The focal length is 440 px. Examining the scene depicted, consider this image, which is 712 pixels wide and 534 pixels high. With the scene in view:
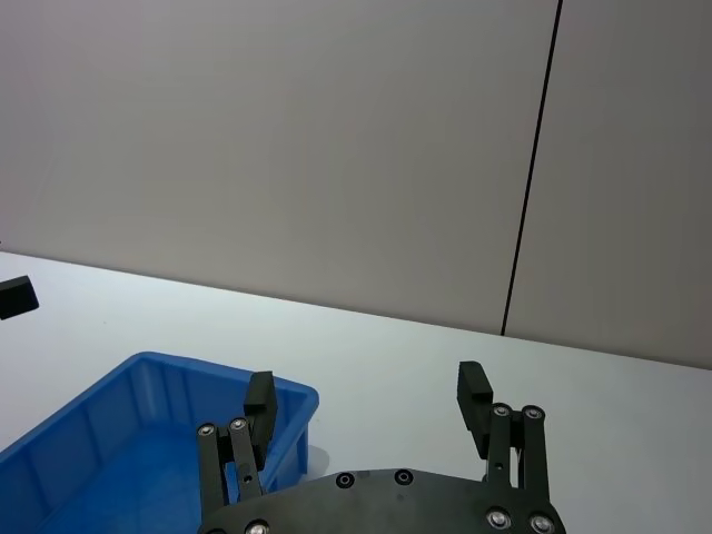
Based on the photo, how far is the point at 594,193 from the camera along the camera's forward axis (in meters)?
0.469

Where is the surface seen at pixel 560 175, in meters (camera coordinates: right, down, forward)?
(0.223, -0.100, 0.475)

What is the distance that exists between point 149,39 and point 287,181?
251 millimetres

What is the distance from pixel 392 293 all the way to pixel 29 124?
1.982ft

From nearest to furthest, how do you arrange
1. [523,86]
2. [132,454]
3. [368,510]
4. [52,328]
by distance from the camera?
[368,510], [132,454], [523,86], [52,328]

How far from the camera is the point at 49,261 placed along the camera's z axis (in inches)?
28.41

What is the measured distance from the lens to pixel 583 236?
488mm

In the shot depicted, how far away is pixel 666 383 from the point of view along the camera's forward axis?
1.556 feet

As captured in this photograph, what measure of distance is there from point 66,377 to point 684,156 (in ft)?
2.227

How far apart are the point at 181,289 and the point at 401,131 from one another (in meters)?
0.391

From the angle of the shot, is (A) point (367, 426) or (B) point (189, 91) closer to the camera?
(A) point (367, 426)

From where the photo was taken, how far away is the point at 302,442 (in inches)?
13.38

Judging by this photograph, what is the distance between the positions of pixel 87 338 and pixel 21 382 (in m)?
0.084

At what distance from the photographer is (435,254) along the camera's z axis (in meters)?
0.550

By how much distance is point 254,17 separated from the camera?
51.5 centimetres

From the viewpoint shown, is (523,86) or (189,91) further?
(189,91)

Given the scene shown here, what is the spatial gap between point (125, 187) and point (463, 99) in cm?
49.6

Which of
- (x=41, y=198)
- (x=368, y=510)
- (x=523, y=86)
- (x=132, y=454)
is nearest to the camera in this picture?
(x=368, y=510)

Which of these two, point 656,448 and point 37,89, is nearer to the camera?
point 656,448

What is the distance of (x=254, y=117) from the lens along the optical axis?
0.559 meters

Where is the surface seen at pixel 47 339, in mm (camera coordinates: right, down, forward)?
(-373, 88, 526)

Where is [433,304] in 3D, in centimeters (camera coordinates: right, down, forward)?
(10.3, 4.8, 57.6)

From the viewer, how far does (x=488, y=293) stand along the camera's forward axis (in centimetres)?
54.7
